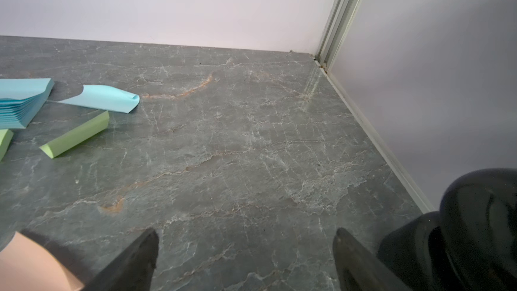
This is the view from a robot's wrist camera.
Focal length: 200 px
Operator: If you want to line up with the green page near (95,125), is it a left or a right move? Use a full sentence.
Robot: To grasp the green page near (95,125), the jaws have to slide left.
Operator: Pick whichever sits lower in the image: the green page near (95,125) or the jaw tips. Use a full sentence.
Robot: The jaw tips are lower in the image.
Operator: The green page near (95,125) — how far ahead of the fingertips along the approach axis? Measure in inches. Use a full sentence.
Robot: For the fingertips to be even with the green page near (95,125), the arm must advance 5.1 in.
